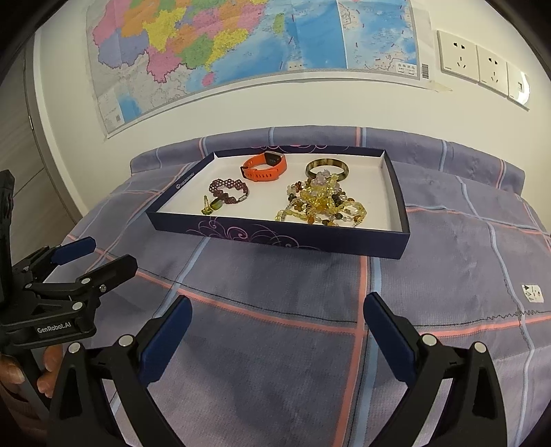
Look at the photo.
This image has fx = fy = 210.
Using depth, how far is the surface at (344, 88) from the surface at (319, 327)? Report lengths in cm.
37.1 centimeters

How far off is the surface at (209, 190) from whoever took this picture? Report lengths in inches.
11.5 inches

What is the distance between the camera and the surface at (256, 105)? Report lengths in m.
0.361 meters

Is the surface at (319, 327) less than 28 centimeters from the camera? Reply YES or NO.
YES

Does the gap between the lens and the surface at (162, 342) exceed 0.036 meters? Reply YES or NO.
YES

